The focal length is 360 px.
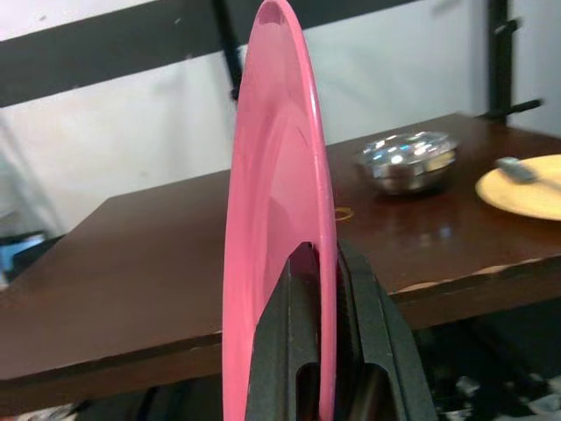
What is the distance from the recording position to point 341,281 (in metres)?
0.080

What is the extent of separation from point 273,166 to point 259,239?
0.048m

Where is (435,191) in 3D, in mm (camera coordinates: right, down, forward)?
(238, -18, 552)

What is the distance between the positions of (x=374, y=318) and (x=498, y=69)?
4.418 feet

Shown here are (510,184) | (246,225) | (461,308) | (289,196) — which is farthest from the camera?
(510,184)

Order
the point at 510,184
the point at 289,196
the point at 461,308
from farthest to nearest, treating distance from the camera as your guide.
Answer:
the point at 510,184 → the point at 461,308 → the point at 289,196

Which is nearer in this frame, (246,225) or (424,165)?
(246,225)

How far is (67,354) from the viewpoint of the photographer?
40.8 centimetres

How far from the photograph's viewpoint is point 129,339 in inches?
15.98

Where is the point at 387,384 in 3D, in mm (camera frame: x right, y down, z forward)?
(19, 33, 64)

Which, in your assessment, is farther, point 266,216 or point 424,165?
point 424,165

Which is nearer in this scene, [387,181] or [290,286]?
[290,286]

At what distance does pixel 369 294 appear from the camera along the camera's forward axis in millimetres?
76

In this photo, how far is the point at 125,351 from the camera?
389 millimetres

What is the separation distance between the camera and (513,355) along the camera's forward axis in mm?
830

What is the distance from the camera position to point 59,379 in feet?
1.264

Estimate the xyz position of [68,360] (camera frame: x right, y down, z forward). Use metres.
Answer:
(-0.239, 0.177, 0.396)

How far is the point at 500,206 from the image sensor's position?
18.17 inches

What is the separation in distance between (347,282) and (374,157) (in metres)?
0.544

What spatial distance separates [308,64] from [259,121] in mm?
101

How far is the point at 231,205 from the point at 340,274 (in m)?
0.153

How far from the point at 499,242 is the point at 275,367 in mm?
422

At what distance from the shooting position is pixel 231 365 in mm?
206
